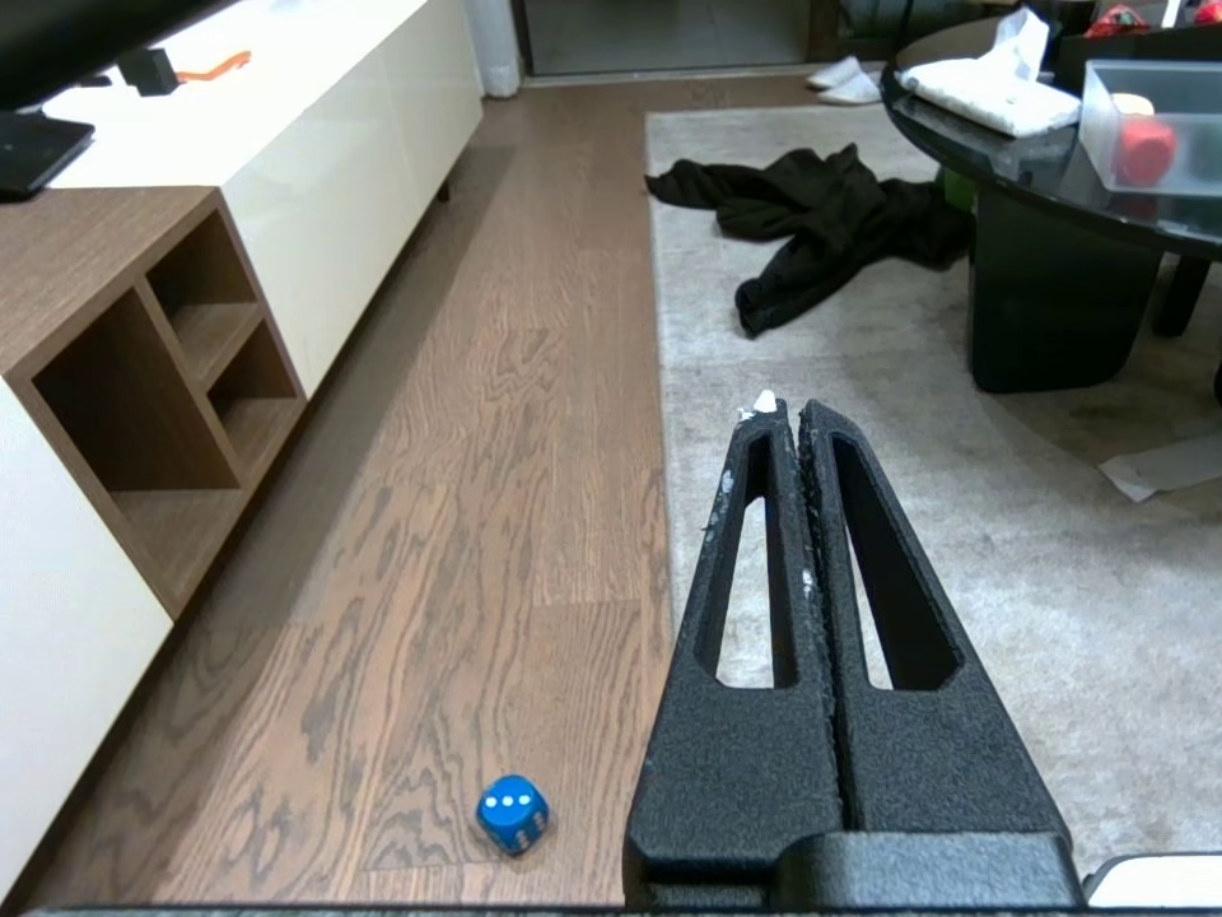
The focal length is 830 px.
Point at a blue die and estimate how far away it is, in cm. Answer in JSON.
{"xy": [513, 813], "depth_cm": 72.0}
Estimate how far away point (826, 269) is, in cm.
149.8
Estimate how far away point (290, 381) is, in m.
1.058
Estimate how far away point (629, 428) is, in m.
1.209
